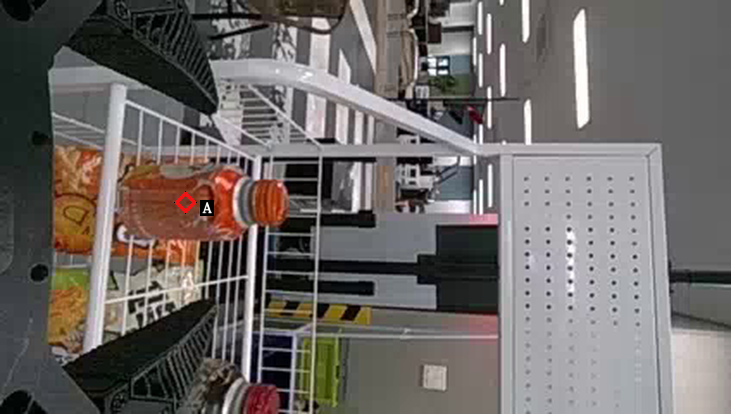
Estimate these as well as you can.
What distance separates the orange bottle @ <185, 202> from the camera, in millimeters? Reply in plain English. The depth is 285 millimeters.
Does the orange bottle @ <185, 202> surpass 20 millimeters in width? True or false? True.
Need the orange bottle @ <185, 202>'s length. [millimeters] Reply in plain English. I'd guess 133 millimeters.
